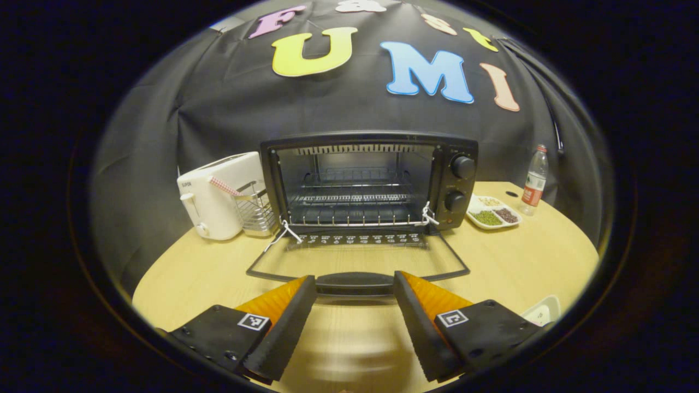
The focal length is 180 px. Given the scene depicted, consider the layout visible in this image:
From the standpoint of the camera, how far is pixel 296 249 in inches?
11.72

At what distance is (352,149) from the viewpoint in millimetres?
239

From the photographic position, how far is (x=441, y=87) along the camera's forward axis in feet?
1.445

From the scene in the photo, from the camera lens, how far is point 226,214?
300 millimetres

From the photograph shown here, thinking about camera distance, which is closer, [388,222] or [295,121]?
[388,222]

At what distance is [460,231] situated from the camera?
0.309 m

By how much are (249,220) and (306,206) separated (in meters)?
0.133

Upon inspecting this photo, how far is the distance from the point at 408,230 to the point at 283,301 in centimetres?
27.7

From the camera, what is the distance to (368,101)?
483mm

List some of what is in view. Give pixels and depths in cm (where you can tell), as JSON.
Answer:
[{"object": "desk", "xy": [524, 256]}, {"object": "white toaster", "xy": [216, 202], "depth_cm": 27.3}, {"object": "oven", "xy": [371, 183]}, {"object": "dark handle", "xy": [355, 281]}, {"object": "shiny wire rack", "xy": [355, 219]}]

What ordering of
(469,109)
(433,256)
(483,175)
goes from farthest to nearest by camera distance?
1. (483,175)
2. (469,109)
3. (433,256)

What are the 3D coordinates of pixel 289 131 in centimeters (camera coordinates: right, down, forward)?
(-20.3, -26.3, 52.6)

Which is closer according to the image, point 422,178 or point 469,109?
point 422,178

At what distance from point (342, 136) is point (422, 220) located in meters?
0.216

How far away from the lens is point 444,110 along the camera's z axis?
47.6 cm

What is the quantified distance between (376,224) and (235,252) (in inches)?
11.58

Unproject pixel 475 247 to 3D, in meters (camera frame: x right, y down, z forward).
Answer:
(0.237, 0.102, 0.255)

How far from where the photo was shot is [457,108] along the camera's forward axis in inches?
18.35
